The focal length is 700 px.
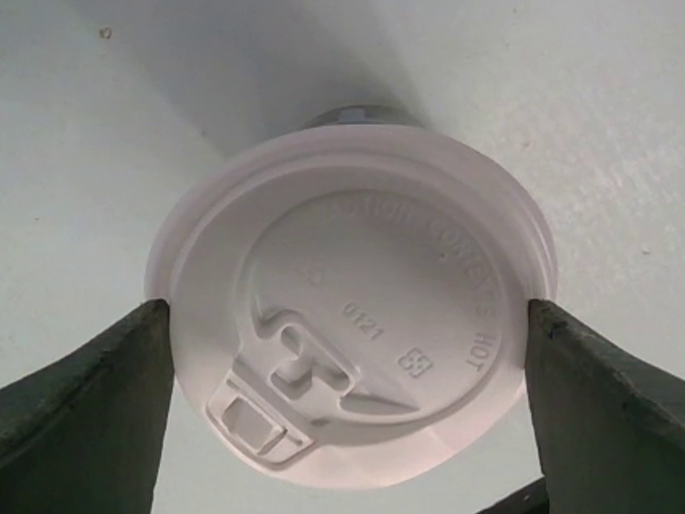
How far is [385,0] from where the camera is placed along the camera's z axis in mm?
230

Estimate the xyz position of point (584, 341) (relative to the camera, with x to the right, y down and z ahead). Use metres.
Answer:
(0.040, 0.014, 0.114)

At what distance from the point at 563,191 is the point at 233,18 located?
13.3cm

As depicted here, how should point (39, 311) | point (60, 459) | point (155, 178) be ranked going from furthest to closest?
point (39, 311), point (155, 178), point (60, 459)

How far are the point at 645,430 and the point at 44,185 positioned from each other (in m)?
0.230

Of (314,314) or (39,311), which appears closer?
(314,314)

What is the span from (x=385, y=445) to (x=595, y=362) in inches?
2.59

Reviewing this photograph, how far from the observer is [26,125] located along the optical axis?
0.811ft

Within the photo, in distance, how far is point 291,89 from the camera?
241 mm

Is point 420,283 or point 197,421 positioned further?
point 197,421

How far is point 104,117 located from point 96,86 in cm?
1.1

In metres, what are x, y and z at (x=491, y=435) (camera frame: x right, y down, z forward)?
(0.064, 0.076, 0.296)

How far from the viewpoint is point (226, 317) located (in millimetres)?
150

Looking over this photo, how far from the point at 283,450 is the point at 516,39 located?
15.8 centimetres

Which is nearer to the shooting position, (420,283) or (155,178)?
(420,283)

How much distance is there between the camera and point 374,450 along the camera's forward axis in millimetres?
158

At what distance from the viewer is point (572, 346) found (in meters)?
0.114

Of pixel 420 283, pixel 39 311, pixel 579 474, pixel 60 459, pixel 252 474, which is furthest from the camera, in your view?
pixel 252 474

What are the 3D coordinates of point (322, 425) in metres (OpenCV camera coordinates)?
(-0.004, 0.038, 0.157)

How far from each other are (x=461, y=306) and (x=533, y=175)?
0.404 ft

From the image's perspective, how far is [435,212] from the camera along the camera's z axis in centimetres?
13.9

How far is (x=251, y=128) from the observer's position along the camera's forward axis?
0.810 ft

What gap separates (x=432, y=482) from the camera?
305 mm
